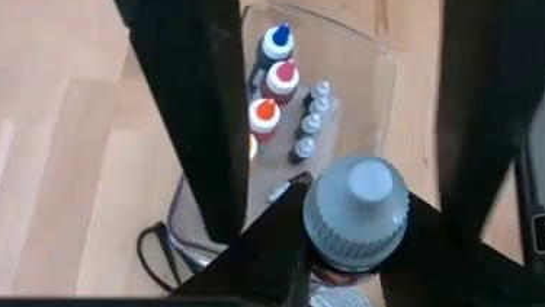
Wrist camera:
Input: How far away from the viewer does the white cap near (355, 208) sit? (in millimetres) A rough figure will do. Return JSON.
Output: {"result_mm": 77}
Input: pixel (269, 218) vs pixel (339, 63), which is further away
Return JSON.
Output: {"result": "pixel (339, 63)"}
Input: Estimate depth: pixel (167, 85). (in millimetres) A rough figure will do. Return JSON.
Output: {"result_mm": 72}
Input: How far off is pixel (167, 85) from pixel (269, 218)? (in millimetres) A rough figure will do. Return JSON.
Output: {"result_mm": 31}
Input: Check: pixel (234, 165) nearer than 50 millimeters to camera? Return JSON.
Output: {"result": false}
Input: Give me the range from the camera to pixel (66, 121). (in millimetres) A rough figure will do. Return JSON.
Output: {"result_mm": 464}
Input: Find the distance between pixel (231, 45) and the camera. (in millimetres) A rough figure will do. Return JSON.
Output: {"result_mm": 73}
Input: does pixel (461, 105) sit further than 110 millimeters away from the lens
Return JSON.
Output: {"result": false}
